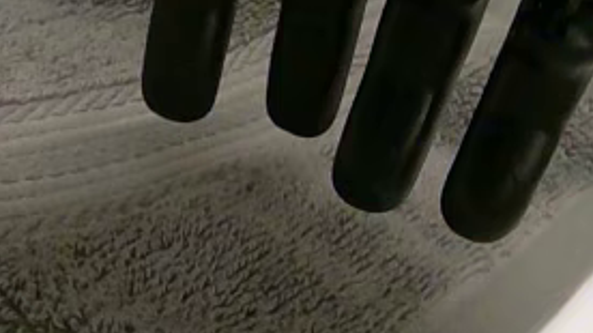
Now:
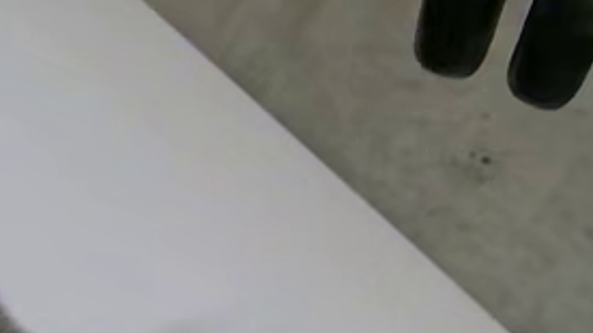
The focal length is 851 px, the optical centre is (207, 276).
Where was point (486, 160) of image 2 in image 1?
out of view
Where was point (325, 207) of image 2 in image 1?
out of view
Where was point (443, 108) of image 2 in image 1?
out of view
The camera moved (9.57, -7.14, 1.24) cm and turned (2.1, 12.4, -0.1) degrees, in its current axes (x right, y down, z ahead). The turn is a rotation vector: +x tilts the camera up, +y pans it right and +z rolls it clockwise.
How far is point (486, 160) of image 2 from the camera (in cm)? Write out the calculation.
Same point in image 1: out of view, so can't triangulate
Estimated depth ≈ 57.1 cm
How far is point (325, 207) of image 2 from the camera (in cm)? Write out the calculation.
Same point in image 1: out of view, so can't triangulate
Estimated depth ≈ 58.1 cm
